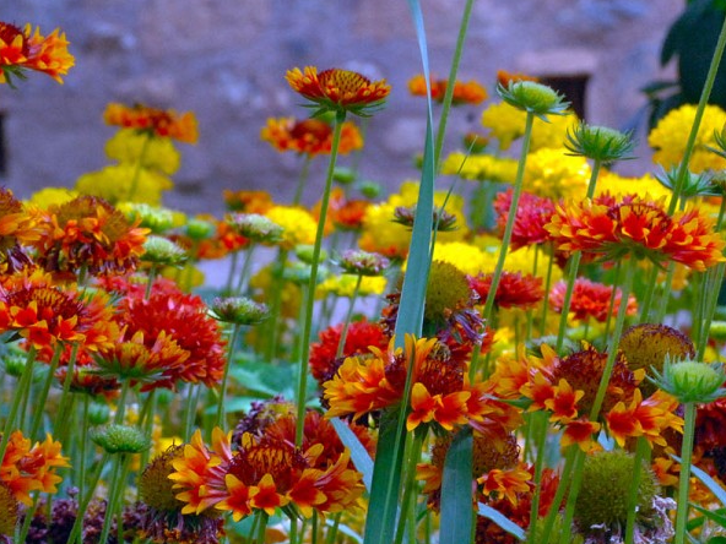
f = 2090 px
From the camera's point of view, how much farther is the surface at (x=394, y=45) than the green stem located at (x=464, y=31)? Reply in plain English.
By about 1.97 metres.
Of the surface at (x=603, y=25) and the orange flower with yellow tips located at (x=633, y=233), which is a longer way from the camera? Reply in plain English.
the surface at (x=603, y=25)
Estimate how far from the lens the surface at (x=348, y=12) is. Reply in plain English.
That's 2.69 metres.
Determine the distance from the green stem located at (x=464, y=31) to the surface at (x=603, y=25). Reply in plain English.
Close to 1.95 metres.
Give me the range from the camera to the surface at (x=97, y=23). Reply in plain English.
Around 2.68 metres.
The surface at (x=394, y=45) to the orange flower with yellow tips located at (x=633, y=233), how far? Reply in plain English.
Roughly 2.02 metres in a straight line.
